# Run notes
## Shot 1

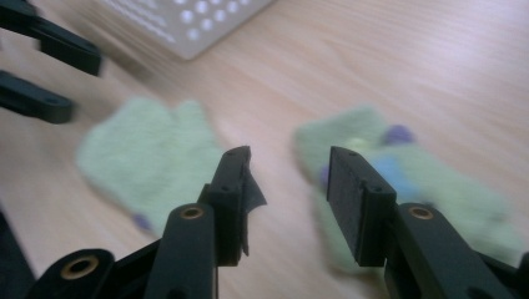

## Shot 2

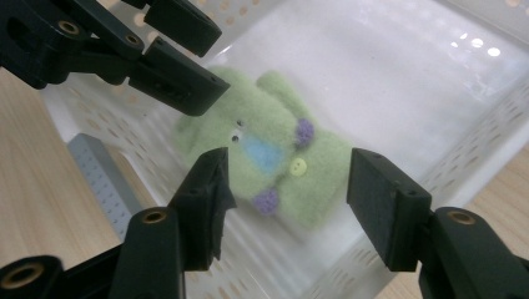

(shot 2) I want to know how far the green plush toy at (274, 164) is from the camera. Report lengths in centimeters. 15.8cm
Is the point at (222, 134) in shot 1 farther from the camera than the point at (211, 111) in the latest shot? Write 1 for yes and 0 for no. 1
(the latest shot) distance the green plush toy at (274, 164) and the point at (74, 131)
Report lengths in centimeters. 11.0cm
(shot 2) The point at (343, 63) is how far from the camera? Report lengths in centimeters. 22.3cm
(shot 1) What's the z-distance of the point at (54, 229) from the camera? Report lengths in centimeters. 16.9cm
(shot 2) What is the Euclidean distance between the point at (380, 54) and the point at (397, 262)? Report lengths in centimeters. 19.2cm
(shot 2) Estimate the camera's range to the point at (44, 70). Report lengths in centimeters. 6.9cm
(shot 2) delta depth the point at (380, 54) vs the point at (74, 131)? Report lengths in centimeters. 7.7cm
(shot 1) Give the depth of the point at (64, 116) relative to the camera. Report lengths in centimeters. 16.2cm
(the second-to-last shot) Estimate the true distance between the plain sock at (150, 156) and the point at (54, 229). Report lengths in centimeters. 7.4cm
